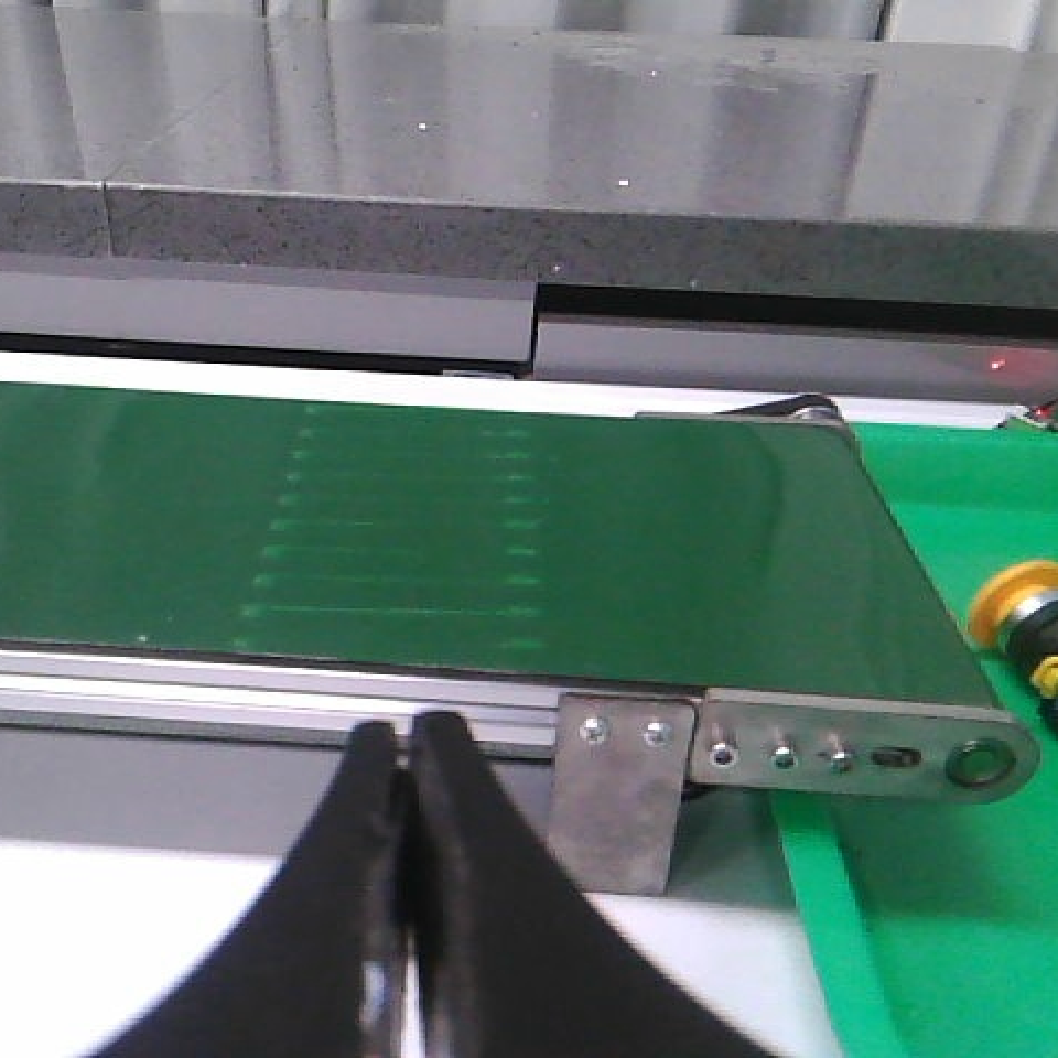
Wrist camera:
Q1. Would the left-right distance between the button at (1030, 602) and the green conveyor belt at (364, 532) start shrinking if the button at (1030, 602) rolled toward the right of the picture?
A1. no

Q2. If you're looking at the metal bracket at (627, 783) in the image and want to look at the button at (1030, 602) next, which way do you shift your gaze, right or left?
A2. right

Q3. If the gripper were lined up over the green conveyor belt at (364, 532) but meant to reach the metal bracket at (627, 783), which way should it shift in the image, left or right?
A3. right

